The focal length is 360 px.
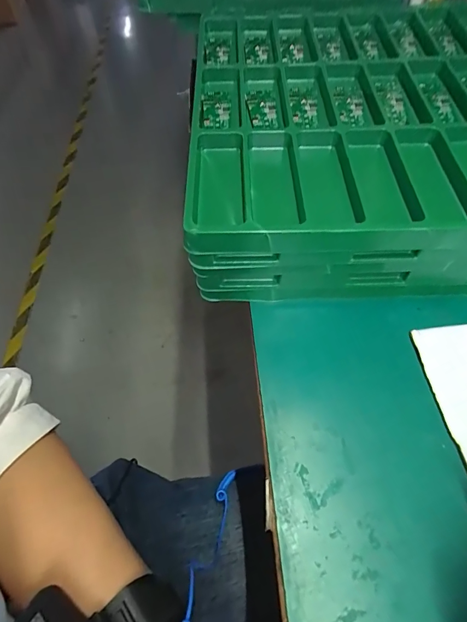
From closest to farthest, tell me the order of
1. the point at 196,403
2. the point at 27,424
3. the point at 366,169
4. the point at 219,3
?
the point at 27,424 < the point at 366,169 < the point at 219,3 < the point at 196,403

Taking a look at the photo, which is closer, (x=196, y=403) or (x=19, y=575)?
(x=19, y=575)

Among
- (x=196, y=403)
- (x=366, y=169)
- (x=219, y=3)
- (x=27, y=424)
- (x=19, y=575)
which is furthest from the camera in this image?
(x=196, y=403)

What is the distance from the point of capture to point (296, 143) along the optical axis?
0.309 meters

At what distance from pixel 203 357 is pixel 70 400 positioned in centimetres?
43.7

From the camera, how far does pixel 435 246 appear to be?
25.8cm

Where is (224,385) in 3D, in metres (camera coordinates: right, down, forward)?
(-0.027, 0.219, 1.047)

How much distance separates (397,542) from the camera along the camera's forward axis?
21.7cm

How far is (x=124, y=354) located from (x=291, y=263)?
0.969 metres

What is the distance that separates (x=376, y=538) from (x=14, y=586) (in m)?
0.216

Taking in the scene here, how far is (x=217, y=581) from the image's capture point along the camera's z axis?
0.333 m

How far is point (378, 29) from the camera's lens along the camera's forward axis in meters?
0.406

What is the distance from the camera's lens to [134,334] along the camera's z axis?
114.9 centimetres

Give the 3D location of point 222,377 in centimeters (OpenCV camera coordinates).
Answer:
(-3.3, 19.7, 105.5)

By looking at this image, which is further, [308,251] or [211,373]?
[211,373]

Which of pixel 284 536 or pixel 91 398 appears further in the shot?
pixel 91 398

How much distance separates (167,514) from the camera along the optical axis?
360 millimetres

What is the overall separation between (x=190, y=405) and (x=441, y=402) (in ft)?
2.877

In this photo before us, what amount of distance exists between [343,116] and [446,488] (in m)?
0.311

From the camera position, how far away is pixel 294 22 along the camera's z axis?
1.419ft

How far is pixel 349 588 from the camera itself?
0.206 m

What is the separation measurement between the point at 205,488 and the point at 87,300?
37.43 inches

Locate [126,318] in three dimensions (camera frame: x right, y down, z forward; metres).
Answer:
(-0.348, 0.024, 1.161)
